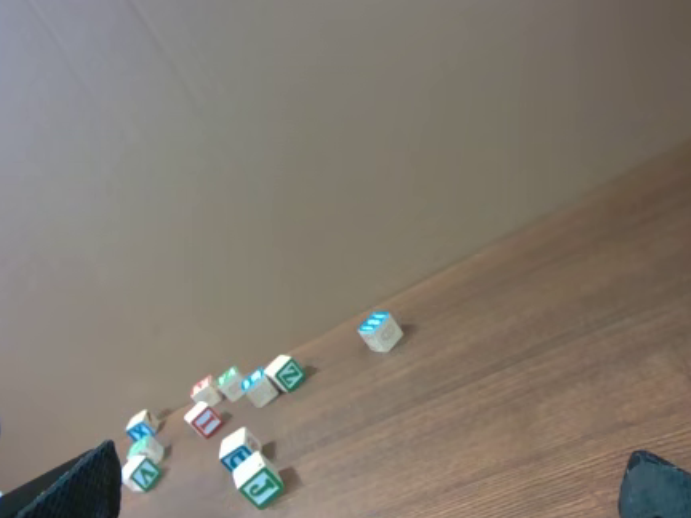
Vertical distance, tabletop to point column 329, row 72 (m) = 0.259
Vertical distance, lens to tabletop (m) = 0.250
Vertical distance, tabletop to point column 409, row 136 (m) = 0.157
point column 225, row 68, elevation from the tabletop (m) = 0.321
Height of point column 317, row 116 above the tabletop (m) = 0.228
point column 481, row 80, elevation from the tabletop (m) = 0.168
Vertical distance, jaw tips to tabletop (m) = 0.190
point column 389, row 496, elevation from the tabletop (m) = 0.000
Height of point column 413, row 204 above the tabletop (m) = 0.088
